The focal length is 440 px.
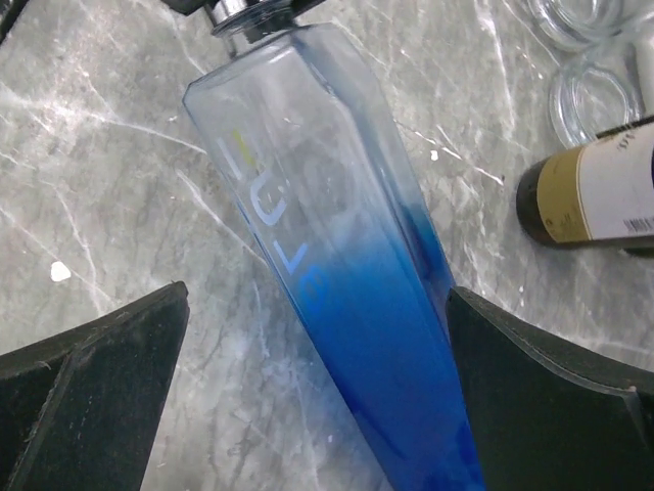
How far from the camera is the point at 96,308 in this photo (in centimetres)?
23.5

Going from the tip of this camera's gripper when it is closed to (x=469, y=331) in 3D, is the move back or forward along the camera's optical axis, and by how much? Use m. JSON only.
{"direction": "back", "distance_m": 0.025}

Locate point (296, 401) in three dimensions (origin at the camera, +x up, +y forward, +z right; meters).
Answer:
(-0.094, 0.269, -0.018)

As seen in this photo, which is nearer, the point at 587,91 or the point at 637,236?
the point at 637,236

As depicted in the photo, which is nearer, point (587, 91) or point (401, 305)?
point (401, 305)

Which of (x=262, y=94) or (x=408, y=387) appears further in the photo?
(x=408, y=387)

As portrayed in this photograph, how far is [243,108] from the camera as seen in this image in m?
0.158

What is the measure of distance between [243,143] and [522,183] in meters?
0.251

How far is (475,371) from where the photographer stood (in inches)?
4.68

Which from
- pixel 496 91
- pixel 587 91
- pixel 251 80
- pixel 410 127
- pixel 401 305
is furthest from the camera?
pixel 587 91

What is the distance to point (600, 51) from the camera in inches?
14.57

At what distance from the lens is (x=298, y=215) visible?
168 millimetres

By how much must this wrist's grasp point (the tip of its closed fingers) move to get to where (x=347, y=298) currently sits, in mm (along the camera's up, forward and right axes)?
(-3, 26, 13)

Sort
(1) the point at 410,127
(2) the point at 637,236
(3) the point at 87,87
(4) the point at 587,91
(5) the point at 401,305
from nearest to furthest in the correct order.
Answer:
(5) the point at 401,305 → (3) the point at 87,87 → (2) the point at 637,236 → (1) the point at 410,127 → (4) the point at 587,91

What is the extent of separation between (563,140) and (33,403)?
388mm

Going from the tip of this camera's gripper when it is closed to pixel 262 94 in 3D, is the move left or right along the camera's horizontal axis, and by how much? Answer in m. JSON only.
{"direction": "left", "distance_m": 0.019}

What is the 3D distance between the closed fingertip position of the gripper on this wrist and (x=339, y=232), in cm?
3.1

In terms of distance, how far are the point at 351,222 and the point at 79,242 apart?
155 millimetres

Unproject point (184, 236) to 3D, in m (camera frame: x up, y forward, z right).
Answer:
(0.005, 0.253, -0.081)

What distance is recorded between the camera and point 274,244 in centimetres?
17.2

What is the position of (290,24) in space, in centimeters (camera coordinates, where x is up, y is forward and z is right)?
(8.1, 16.1, -1.3)

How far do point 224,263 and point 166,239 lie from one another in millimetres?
35

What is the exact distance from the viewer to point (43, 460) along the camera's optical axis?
0.257 feet

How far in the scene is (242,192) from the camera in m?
0.168

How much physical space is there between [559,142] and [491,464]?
0.323 m

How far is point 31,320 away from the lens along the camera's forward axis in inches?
8.84
